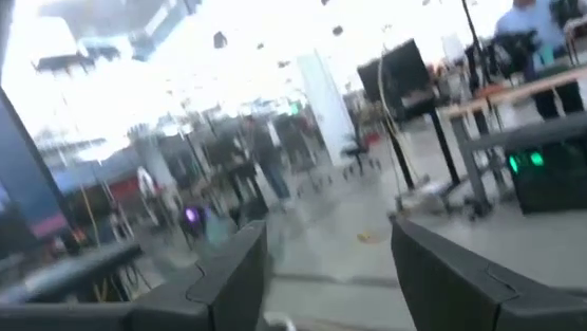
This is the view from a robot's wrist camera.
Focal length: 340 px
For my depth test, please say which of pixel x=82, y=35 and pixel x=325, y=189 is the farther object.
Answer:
Pixel x=325, y=189
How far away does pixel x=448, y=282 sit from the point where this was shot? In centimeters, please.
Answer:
~7 centimeters
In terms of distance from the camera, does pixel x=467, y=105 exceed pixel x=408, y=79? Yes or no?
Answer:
No
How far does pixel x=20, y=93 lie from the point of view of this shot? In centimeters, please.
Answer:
~355 centimeters
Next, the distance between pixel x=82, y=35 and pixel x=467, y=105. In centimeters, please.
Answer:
~391 centimeters
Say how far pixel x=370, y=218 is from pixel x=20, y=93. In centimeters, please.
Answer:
~385 centimeters
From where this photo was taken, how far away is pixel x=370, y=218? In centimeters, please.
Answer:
~359 centimeters
